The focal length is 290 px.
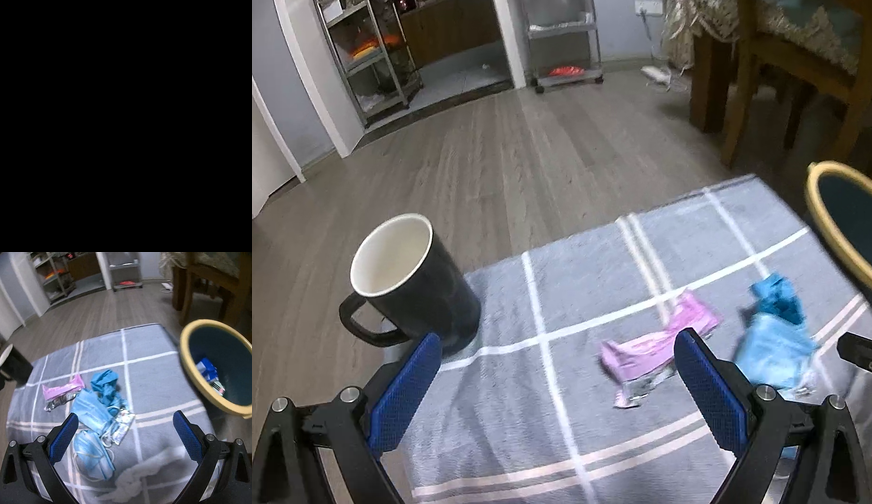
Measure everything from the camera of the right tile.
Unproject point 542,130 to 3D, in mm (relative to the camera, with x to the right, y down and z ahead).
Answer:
(-68, -449, 1003)

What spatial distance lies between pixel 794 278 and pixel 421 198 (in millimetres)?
943

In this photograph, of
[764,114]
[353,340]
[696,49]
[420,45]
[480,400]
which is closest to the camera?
[480,400]

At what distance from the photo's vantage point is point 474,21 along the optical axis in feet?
7.507

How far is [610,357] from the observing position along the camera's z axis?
0.727ft

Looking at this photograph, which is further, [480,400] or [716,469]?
[480,400]

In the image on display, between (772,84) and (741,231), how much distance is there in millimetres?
1677

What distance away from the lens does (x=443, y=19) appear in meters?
2.153

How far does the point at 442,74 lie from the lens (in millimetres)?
2114

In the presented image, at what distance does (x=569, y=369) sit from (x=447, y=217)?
2.120ft

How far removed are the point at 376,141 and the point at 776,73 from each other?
7.839 feet

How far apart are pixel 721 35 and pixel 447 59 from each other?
2.968 metres

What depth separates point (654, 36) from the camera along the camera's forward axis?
1272mm

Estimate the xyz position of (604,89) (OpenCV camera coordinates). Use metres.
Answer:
(0.204, -0.761, 1.204)

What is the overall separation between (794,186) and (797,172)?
97 mm

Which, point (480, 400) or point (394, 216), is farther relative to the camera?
point (394, 216)

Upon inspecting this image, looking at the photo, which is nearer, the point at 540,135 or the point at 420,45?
the point at 540,135

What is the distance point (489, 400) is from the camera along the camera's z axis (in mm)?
224

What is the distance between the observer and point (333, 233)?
83.4 cm

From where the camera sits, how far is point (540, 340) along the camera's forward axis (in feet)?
0.846

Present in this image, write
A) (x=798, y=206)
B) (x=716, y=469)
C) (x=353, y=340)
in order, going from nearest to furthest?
(x=716, y=469), (x=353, y=340), (x=798, y=206)

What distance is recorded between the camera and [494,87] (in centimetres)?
148.0

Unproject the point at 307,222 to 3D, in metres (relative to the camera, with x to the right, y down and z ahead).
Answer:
(-1.149, -0.134, 0.938)
